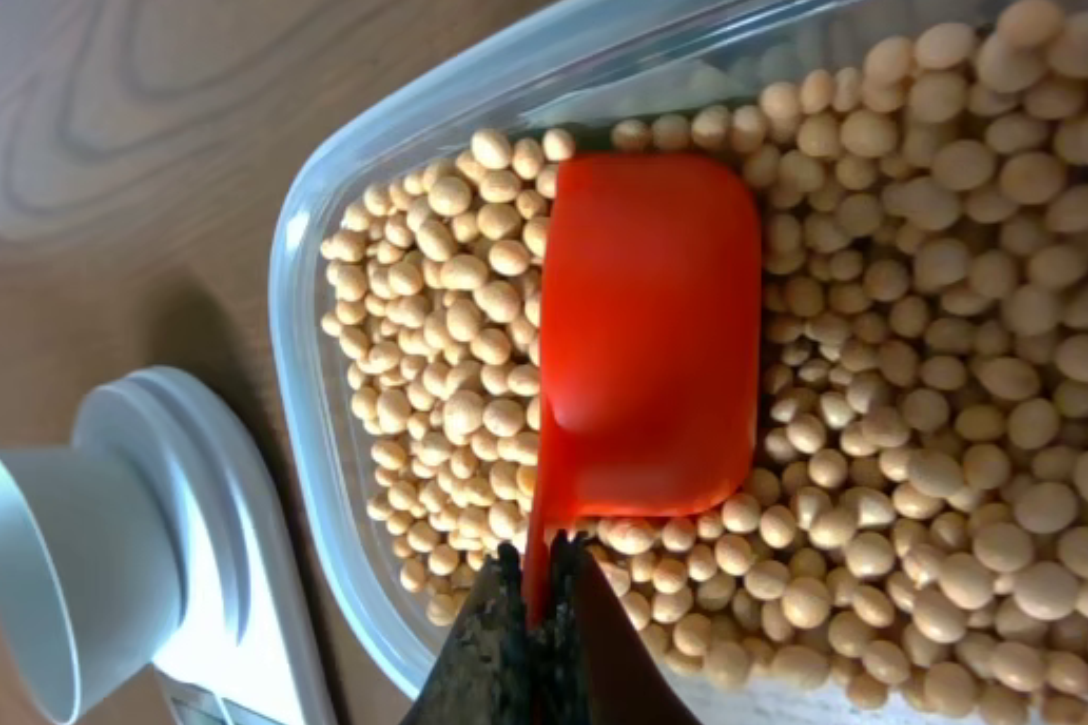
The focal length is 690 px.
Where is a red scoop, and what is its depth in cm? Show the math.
Position in the image: (648, 338)
Opposite edges: (543, 384), (756, 398)
Size in pixels = √((756 - 543)² + (398 - 384)²) = 213 px
Actual size ≈ 3.1 cm
Depth = focal length · actual size / size in pixels = 690 · 3.1 / 213 = 10.0 cm
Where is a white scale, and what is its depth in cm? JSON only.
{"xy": [237, 662], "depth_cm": 30.5}
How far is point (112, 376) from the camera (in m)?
0.391
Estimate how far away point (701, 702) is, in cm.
11.4
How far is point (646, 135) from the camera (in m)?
0.107
